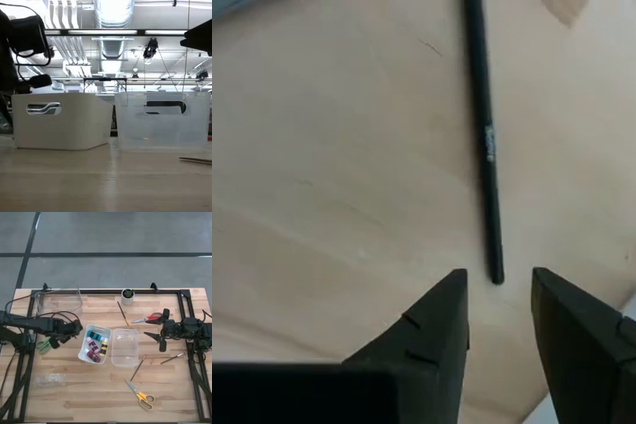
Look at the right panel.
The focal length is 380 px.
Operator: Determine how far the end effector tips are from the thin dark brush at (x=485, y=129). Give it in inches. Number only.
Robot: 2.1
